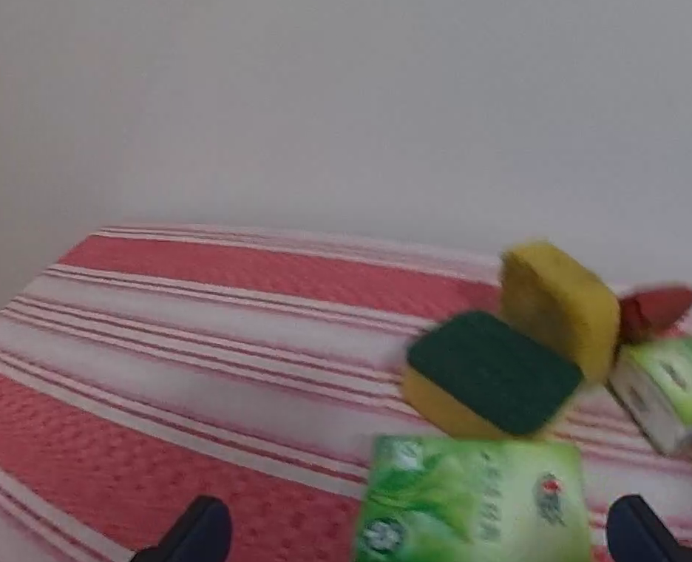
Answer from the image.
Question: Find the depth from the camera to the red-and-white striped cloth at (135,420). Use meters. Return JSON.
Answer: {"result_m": 0.191}

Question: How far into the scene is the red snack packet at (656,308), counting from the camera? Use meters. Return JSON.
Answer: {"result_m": 0.174}

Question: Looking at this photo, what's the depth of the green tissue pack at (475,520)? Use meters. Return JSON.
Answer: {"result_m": 0.114}

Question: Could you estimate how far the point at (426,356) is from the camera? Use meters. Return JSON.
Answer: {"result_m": 0.183}

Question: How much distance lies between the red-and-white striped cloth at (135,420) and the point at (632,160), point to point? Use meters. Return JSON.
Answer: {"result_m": 0.331}

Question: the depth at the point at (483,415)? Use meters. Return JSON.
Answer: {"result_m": 0.156}

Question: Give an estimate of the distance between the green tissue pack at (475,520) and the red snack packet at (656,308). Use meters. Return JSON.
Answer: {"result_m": 0.136}

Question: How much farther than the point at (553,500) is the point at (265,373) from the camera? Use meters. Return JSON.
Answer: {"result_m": 0.100}

